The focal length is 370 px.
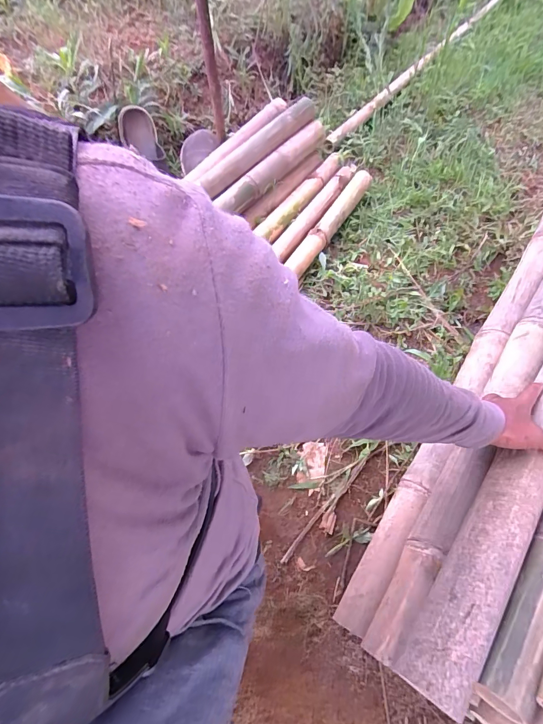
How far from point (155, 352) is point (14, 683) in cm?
13.0

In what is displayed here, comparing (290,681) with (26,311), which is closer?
(26,311)

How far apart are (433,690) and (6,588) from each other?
0.41 m

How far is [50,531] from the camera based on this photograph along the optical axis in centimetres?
12.2

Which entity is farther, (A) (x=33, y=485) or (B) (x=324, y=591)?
(B) (x=324, y=591)

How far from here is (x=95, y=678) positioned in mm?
147

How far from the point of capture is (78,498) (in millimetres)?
123

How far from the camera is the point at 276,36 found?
1.25 metres

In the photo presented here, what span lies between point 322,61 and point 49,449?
174.6 centimetres

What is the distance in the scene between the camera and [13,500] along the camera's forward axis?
116mm

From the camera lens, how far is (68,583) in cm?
12.8

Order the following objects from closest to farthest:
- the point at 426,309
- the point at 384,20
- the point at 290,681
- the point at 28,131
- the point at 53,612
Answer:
the point at 28,131 < the point at 53,612 < the point at 290,681 < the point at 426,309 < the point at 384,20

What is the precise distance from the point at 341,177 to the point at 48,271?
1.07 metres

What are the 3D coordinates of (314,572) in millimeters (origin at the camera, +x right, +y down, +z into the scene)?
(73, 349, 586)

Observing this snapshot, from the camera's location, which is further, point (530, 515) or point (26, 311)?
point (530, 515)

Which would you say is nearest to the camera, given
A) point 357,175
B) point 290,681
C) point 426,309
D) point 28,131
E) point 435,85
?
point 28,131

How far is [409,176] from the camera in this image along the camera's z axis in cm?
110.8

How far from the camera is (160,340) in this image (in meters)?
0.12

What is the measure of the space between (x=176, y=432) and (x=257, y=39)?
1576mm

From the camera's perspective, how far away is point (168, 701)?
0.878 feet

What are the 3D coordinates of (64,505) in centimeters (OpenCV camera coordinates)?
(-6.7, 4.7, 12.2)

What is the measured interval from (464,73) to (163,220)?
193.4cm

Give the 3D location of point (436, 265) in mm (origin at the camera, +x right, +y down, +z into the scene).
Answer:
(421, -239, 933)
